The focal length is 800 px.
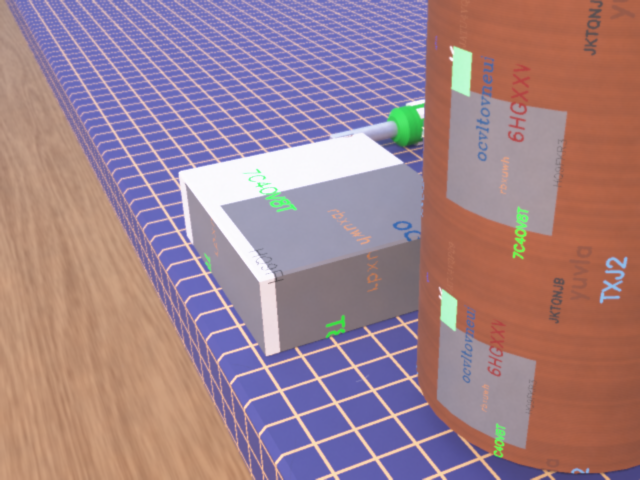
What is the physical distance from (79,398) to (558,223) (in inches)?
49.80

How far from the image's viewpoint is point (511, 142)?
15.3 cm

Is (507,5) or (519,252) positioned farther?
(519,252)

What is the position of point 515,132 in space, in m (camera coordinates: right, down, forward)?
(0.037, -0.020, 0.152)

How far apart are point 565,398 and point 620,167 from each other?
2.19 inches

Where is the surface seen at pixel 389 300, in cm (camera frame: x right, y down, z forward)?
(2.1, 1.9, 24.7)

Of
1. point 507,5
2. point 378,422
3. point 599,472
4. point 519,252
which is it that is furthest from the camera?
point 378,422

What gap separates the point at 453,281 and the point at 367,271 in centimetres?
6.0

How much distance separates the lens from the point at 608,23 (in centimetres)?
13.5

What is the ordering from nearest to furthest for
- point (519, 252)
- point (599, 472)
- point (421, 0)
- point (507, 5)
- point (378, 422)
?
point (507, 5), point (519, 252), point (599, 472), point (378, 422), point (421, 0)

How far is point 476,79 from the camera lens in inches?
6.05

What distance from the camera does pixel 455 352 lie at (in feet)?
0.614

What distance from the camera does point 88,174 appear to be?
2.080 m

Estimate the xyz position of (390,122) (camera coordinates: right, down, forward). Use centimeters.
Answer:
(3.2, -5.3, 36.0)

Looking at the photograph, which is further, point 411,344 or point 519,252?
point 411,344

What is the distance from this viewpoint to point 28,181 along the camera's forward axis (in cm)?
205.6

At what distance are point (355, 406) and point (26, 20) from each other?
501 mm

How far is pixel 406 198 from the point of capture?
0.860 feet

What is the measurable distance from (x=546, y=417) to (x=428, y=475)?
0.034 m

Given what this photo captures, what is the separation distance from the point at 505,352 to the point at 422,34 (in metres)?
0.390

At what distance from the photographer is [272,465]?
0.675 ft

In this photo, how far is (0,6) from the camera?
3780 millimetres
